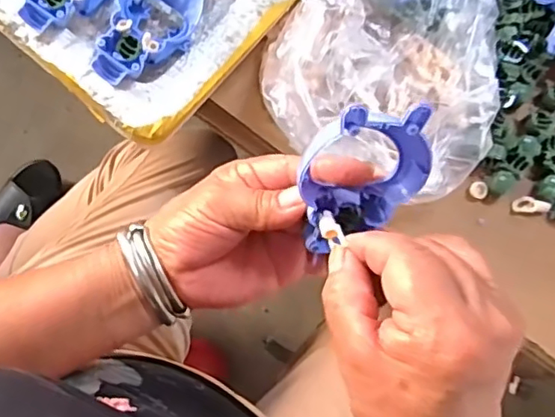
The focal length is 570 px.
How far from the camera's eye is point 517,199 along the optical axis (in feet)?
1.580

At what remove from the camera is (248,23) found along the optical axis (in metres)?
0.407

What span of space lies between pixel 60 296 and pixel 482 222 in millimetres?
318

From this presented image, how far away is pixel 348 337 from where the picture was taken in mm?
267

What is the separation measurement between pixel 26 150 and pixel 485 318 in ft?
2.437

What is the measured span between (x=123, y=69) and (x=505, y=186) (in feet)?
0.969

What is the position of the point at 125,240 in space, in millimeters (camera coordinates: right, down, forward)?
(-90, 19, 326)

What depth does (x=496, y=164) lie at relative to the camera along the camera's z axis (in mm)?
474

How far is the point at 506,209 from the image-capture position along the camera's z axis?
0.481 metres

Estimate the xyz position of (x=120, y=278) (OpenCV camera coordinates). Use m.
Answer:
(-0.090, 0.039, 0.317)

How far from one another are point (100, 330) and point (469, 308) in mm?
187

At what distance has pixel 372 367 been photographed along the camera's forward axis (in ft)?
0.851

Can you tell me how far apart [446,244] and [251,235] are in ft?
0.338

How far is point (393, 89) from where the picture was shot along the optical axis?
0.458 meters

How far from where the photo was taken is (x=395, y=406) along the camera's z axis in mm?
255

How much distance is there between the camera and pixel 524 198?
0.480m

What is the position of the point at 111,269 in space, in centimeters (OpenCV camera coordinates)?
(-9.5, 3.5, 31.5)
